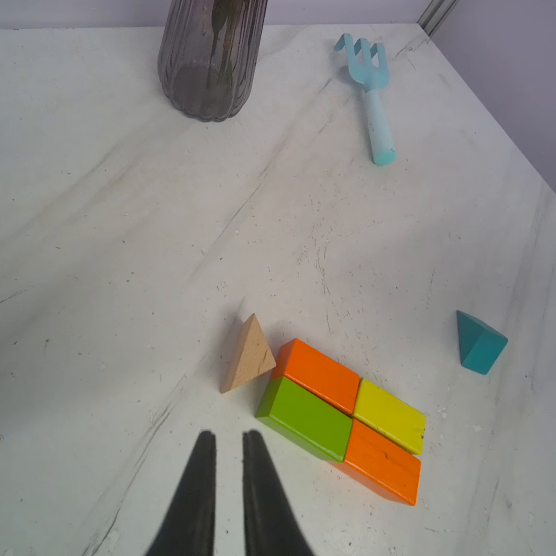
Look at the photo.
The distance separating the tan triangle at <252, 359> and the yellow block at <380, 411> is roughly 0.107 m.
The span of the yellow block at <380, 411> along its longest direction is 0.060 m.
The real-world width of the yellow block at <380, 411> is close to 0.029 m.
